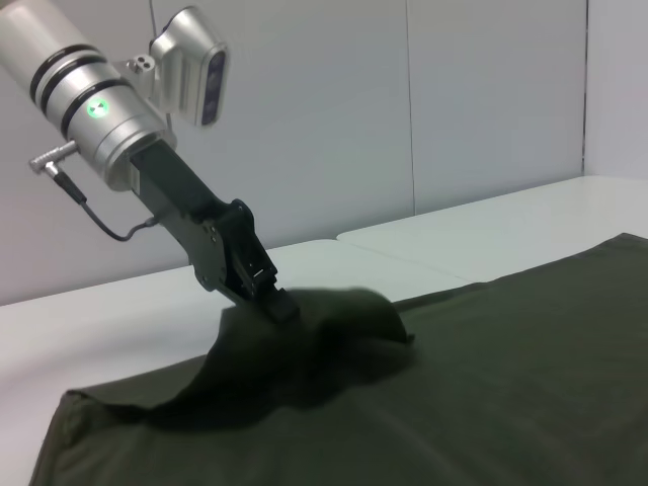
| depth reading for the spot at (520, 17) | 1045mm. |
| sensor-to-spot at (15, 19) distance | 427mm. |
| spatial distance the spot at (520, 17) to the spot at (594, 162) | 321mm. |
